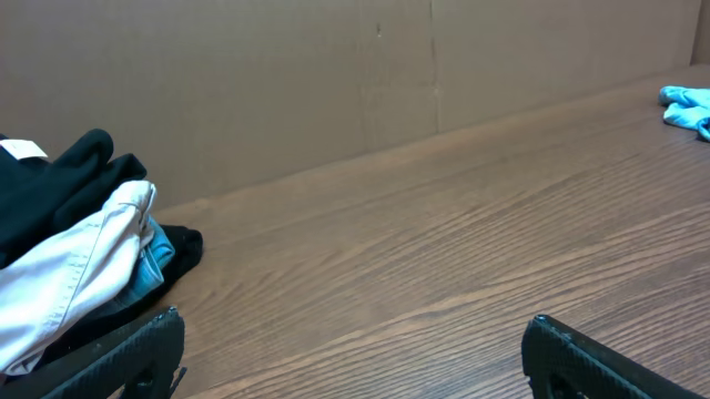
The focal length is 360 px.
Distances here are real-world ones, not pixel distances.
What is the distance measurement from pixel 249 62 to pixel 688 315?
575 millimetres

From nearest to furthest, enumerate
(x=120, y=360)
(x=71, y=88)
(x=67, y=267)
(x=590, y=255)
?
(x=120, y=360), (x=67, y=267), (x=590, y=255), (x=71, y=88)

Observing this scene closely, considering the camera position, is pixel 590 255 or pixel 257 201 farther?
pixel 257 201

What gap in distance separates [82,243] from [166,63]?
1.009ft

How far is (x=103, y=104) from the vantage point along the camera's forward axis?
0.498m

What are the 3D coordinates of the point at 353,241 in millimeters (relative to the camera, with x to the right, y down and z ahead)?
(-4, 48, 431)

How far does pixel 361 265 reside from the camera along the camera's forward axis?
0.390 m

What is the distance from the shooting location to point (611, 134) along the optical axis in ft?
1.877

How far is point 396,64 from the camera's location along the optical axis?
0.611m

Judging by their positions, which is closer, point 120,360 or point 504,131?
point 120,360

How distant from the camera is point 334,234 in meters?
0.449

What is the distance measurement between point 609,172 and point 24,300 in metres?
0.633

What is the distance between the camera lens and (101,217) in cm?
32.3

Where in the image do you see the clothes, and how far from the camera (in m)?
(687, 108), 0.585 m

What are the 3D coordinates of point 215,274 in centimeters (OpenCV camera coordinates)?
(-16.3, 8.5, 41.5)

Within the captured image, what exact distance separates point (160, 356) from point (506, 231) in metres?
0.385

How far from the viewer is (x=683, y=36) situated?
789mm

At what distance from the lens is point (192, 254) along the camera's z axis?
1.417 feet
